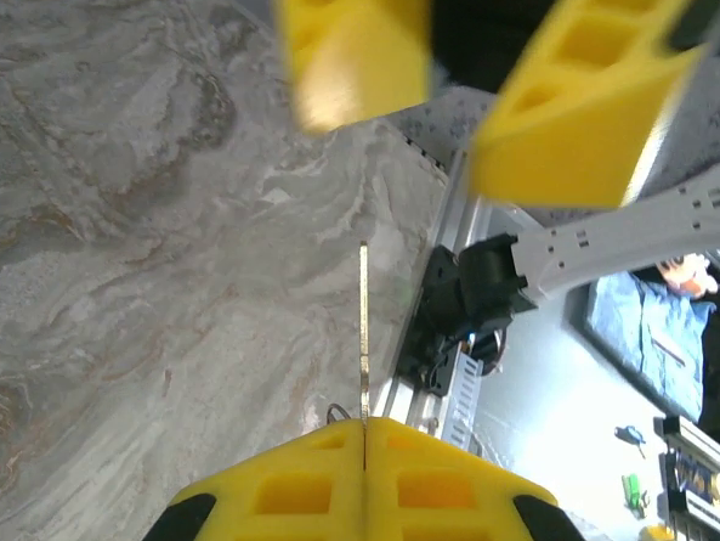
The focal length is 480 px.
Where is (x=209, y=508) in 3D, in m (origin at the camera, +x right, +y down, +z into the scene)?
(-0.019, 0.031, 0.061)

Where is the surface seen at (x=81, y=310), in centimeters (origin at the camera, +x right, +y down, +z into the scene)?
(-23.1, 3.3, 39.2)

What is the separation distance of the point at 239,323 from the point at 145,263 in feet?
0.339

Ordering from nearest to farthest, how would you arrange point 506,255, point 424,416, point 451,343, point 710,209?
point 710,209
point 506,255
point 424,416
point 451,343

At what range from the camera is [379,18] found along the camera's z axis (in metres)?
0.114

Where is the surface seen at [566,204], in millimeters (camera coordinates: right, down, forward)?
(41, -13, 95)

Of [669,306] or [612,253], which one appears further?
[669,306]

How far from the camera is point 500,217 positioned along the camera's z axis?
765 millimetres

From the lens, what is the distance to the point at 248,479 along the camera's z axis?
68 mm

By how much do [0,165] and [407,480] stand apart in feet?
1.553

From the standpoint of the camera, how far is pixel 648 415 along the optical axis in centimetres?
76.1

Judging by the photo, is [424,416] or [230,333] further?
[424,416]

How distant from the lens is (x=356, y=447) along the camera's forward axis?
7.7cm

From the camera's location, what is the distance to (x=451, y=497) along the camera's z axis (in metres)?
0.071

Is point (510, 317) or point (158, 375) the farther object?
point (510, 317)

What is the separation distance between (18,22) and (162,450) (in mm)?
436

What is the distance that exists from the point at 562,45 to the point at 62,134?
0.485 metres

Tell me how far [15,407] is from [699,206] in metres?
0.558

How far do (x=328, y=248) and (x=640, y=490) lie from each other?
56.5cm

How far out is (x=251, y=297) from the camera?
478 millimetres

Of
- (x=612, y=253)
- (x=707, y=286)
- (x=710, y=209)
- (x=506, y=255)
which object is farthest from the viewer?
(x=707, y=286)

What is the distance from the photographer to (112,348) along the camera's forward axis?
1.289ft

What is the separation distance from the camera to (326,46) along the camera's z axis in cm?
10.3
